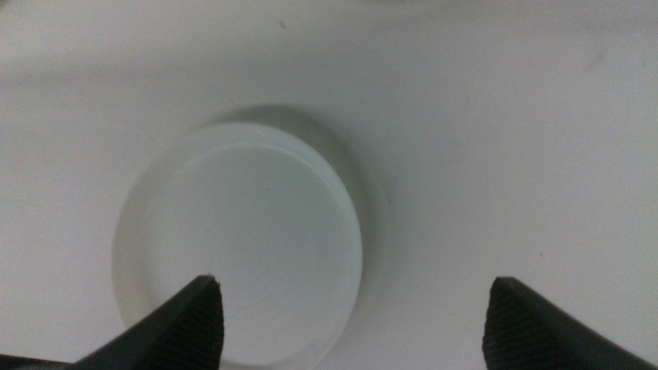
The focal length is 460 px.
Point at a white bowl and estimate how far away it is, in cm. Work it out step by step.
Position in the image: (242, 242)
Opposite edges: (130, 193), (356, 297)
Size in pixels = √((356 - 130)² + (297 - 193)²) = 249 px
True size ≈ 17.8 cm
Distance from the camera = focal length × true size / size in pixels = 460 × 17.8 / 249 = 32.9 cm
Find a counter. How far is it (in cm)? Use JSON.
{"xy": [494, 134], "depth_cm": 29.3}
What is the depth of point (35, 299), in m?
0.377
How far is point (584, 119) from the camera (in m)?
0.280
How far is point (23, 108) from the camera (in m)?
0.390
